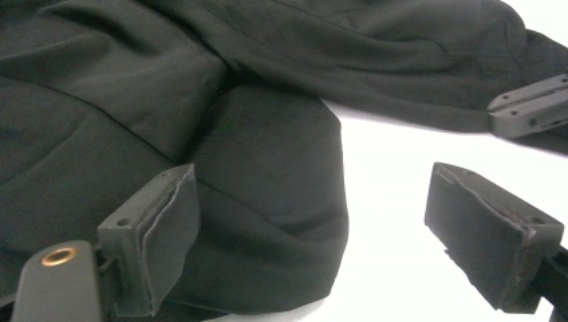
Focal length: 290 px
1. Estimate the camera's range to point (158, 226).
6.8 cm
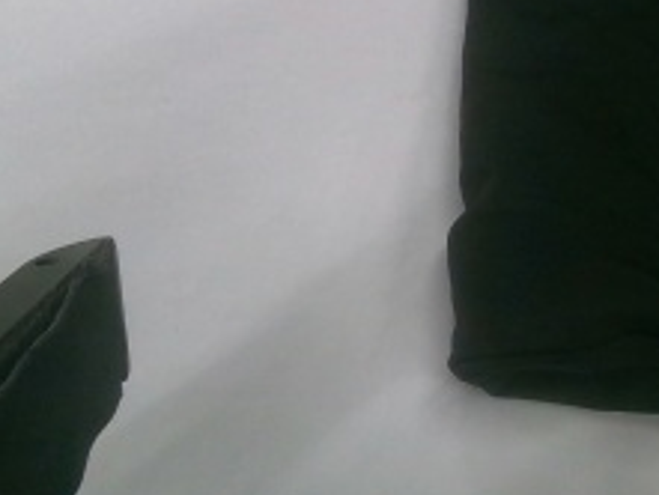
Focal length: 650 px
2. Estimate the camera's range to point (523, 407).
14.5 cm
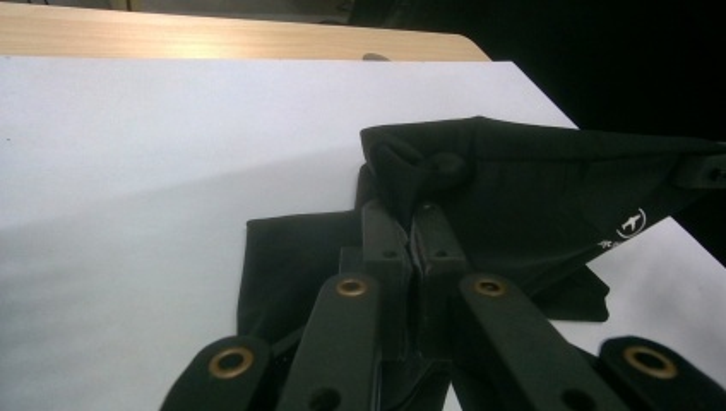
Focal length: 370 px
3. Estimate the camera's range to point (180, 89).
29.4 cm
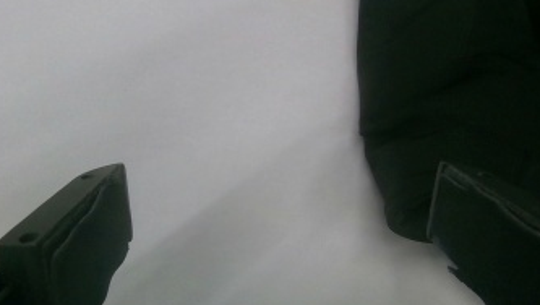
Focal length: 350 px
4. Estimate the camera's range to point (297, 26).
20.2 cm
